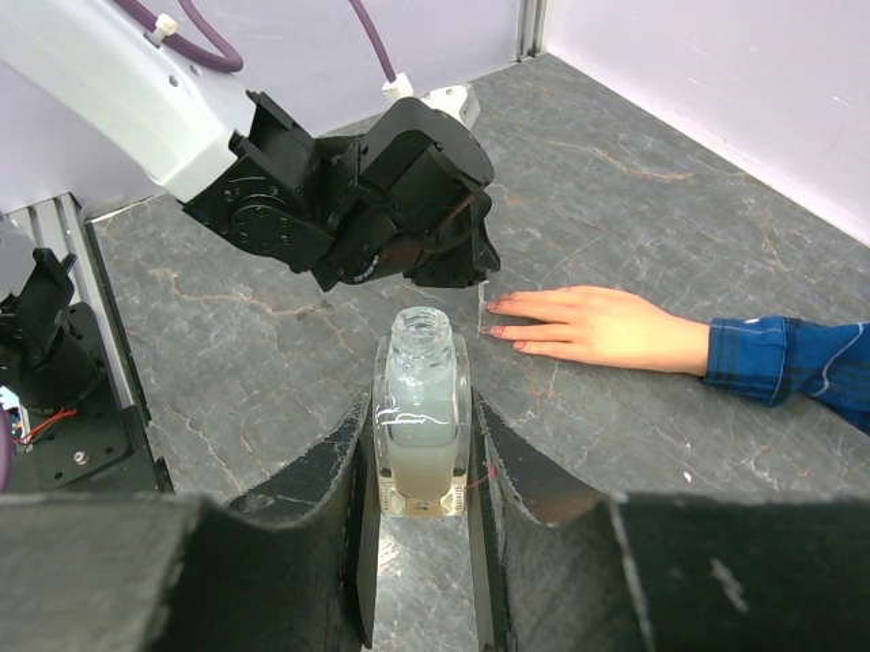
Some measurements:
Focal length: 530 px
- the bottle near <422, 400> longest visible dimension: 5 centimetres.
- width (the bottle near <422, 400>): 2 centimetres.
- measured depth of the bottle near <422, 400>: 11 centimetres.
